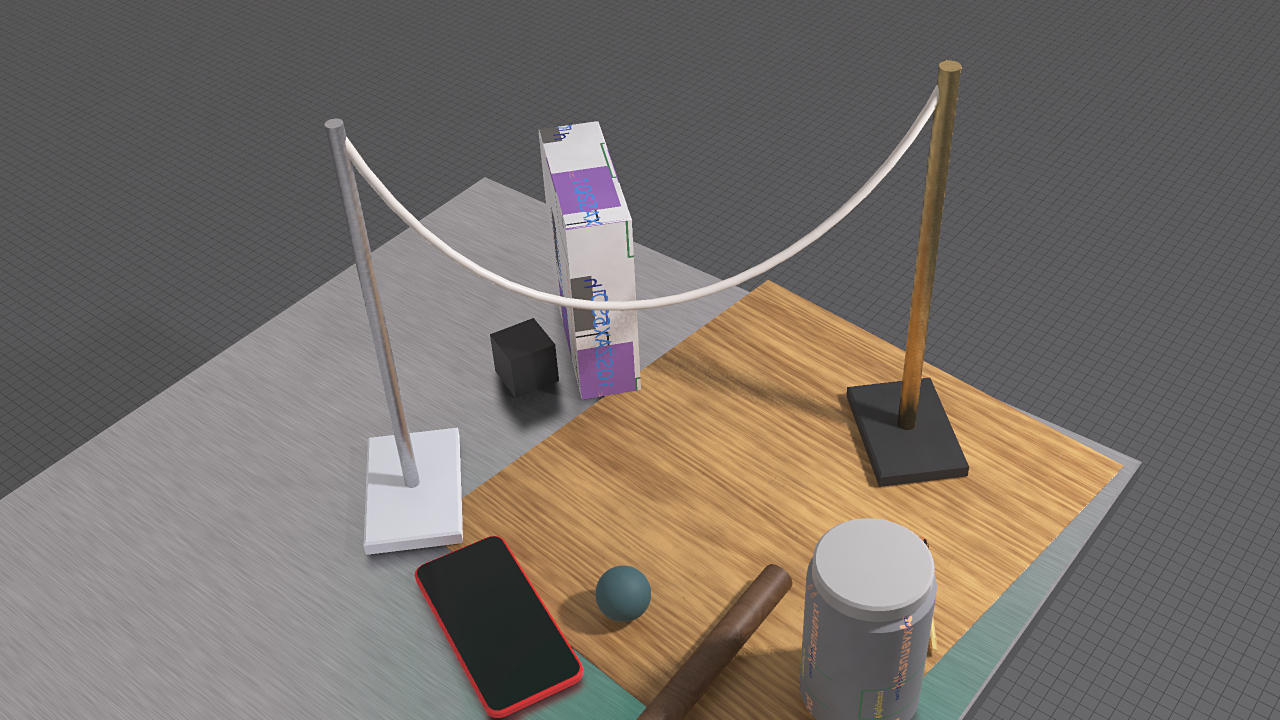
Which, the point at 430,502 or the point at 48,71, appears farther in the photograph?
the point at 48,71

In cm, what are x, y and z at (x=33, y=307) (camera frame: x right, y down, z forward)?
(-111.4, -9.6, 247.4)

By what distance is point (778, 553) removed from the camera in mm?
1080

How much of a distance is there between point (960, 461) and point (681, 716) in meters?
0.341

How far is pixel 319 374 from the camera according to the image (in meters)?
1.270

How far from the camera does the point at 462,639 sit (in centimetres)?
101.8

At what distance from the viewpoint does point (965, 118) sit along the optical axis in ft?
9.300

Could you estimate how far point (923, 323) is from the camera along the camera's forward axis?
108.1 centimetres

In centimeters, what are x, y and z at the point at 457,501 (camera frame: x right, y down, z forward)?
(-15.1, 11.7, 111.7)

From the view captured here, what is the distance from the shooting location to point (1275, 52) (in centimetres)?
299.0

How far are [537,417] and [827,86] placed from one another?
75.99 inches

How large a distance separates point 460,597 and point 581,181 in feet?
1.196

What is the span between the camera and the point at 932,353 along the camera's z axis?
227.5cm

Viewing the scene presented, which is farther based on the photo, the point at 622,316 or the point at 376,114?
the point at 376,114

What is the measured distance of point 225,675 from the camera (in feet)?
3.324

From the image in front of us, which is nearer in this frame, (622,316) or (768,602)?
(768,602)

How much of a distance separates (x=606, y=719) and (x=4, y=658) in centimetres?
46.9
